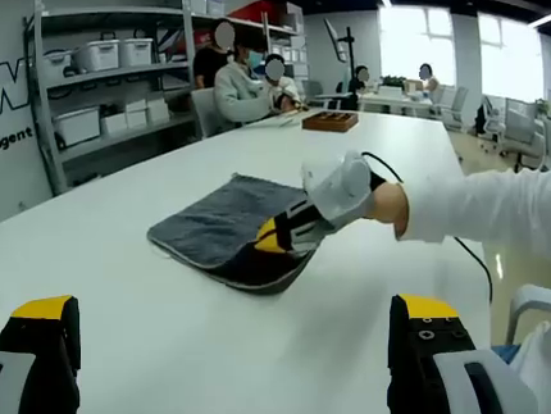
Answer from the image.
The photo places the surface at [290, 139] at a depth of 1.261 m.
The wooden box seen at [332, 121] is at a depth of 1.413 m.
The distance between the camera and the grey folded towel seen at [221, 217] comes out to 0.595 m.
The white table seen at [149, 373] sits 0.262 m from the camera.
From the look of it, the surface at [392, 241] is 0.506 m from the camera.
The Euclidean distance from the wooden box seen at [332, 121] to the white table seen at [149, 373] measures 1.412 m.
